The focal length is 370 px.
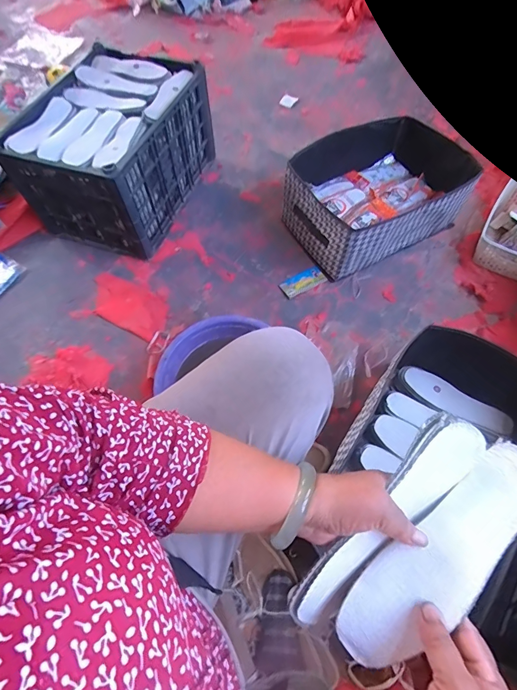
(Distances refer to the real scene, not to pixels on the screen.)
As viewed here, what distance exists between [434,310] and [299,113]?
91.1 centimetres

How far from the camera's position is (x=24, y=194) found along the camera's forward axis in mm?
1018

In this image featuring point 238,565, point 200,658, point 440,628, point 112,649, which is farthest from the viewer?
point 238,565

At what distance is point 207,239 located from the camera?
43.23 inches

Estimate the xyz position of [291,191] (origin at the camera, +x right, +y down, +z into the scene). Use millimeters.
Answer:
(87, -400, 969)

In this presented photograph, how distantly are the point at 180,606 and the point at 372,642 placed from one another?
17.8 cm

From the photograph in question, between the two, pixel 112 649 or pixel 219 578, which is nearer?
pixel 112 649

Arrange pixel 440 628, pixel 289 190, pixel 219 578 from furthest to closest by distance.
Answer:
1. pixel 289 190
2. pixel 219 578
3. pixel 440 628

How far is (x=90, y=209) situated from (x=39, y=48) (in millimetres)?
1250

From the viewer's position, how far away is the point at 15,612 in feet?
0.513

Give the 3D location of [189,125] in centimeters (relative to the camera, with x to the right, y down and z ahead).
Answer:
(-19.3, -61.5, 104.1)

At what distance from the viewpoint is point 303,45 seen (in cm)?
155.7

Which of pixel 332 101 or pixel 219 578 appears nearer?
pixel 219 578

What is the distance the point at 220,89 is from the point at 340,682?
1770 millimetres

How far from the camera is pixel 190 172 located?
1135 mm

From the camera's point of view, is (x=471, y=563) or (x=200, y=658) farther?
(x=471, y=563)

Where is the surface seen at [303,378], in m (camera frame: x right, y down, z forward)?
(0.044, 0.033, 0.362)

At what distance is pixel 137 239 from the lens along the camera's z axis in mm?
989

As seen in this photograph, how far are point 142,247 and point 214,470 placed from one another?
33.29 inches

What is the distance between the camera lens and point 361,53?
1538 mm

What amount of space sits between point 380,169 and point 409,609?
113.2 centimetres

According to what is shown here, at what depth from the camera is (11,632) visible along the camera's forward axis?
0.497ft

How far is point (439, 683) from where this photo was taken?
259mm
